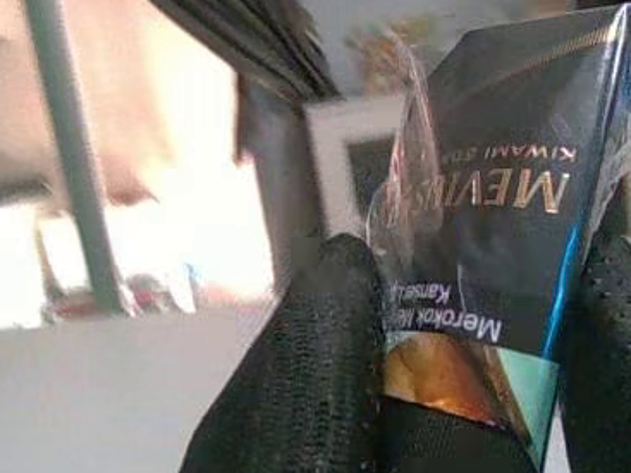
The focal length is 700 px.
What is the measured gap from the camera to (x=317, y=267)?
9.2cm

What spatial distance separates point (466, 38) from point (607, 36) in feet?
0.080

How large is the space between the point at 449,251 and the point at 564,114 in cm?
2.3

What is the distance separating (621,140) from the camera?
85mm

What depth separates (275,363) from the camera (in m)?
0.072

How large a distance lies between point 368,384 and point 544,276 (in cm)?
2.4

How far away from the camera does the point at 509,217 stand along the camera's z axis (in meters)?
0.083

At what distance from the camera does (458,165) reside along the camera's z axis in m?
0.092

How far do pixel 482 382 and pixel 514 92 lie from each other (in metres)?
0.039

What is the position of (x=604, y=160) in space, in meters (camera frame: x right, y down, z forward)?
(0.035, -0.009, 0.082)

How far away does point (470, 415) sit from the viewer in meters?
0.079

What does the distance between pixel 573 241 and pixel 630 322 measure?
0.040 feet

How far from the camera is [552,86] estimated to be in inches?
3.44

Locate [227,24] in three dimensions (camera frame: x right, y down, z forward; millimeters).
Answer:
(-168, -413, 1375)

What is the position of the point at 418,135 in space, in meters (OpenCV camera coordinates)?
(0.016, -0.015, 0.103)

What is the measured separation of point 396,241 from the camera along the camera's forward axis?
9.9 centimetres

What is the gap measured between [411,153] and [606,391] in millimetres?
47

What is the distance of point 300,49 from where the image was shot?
54.76 inches
